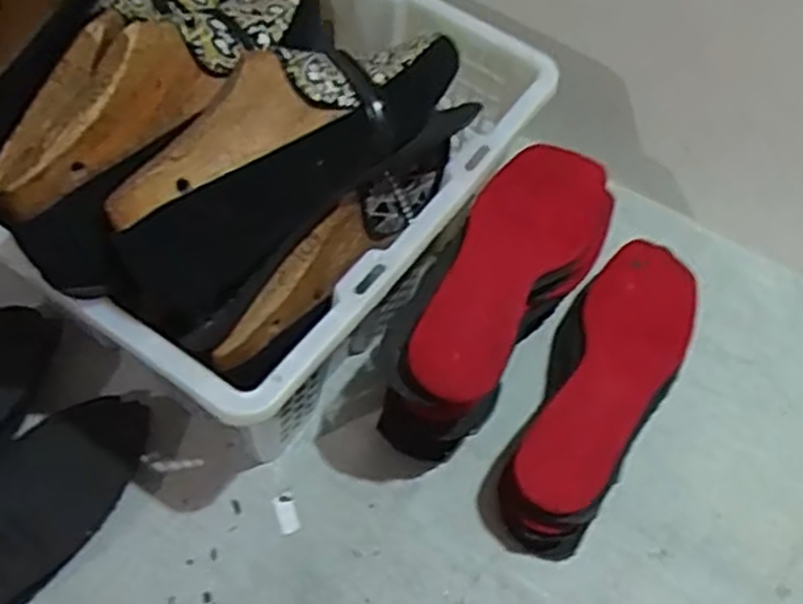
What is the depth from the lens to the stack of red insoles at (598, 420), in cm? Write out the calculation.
Edges: (674, 254), (511, 536)
Actual span across the view ≈ 23.8 cm
Apparent span = √((674 − 511)² + (536 − 254)²) = 326 px
Focal length ≈ 830 px
Depth = focal length × actual span ÷ apparent span = 830 × 23.8 ÷ 326 = 60.6 cm
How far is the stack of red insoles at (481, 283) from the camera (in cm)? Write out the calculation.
Edges: (585, 156), (389, 443)
Actual span across the view ≈ 24.7 cm
Apparent span = √((585 − 389)² + (443 − 156)²) = 348 px
Depth = focal length × actual span ÷ apparent span = 830 × 24.7 ÷ 348 = 58.9 cm
